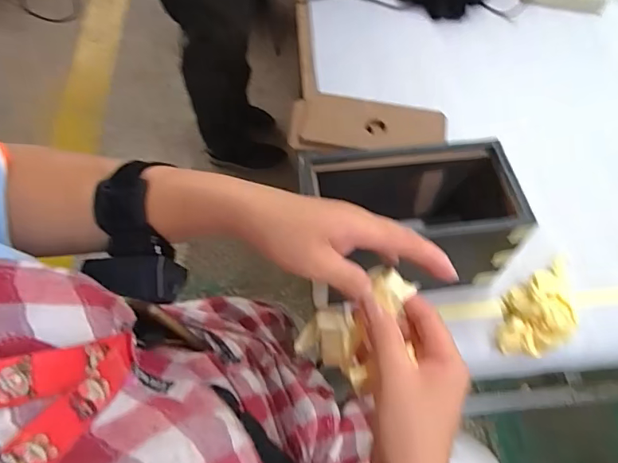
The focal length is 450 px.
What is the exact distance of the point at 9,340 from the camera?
209 mm

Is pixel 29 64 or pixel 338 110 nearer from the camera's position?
pixel 338 110

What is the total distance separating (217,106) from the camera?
1287 millimetres

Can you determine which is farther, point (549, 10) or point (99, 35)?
point (99, 35)

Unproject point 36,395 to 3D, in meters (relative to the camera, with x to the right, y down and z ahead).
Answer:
(-0.120, 0.073, 0.208)

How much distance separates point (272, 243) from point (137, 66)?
1.953 m

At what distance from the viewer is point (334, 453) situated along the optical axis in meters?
0.448

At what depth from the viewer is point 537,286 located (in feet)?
1.579

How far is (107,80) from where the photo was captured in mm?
2048

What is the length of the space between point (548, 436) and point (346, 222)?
3.975 feet

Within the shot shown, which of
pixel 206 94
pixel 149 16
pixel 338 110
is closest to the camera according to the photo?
pixel 338 110

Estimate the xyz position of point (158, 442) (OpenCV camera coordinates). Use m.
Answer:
(-0.070, 0.100, 0.217)

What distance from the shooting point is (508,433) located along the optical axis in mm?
1215

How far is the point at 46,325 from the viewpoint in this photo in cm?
23.7

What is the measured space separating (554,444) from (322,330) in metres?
1.014

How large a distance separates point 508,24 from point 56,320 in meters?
0.837

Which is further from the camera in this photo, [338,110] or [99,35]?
[99,35]

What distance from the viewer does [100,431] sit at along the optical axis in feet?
0.720

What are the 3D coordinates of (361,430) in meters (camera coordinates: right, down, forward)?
(0.061, 0.228, 0.508)

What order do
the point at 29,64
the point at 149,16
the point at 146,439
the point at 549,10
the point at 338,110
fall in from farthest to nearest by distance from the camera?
the point at 29,64 > the point at 149,16 > the point at 549,10 > the point at 338,110 > the point at 146,439

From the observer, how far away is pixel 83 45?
1.988 metres

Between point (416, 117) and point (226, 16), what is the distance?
26.47 inches

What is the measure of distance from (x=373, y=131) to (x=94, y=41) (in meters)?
1.800
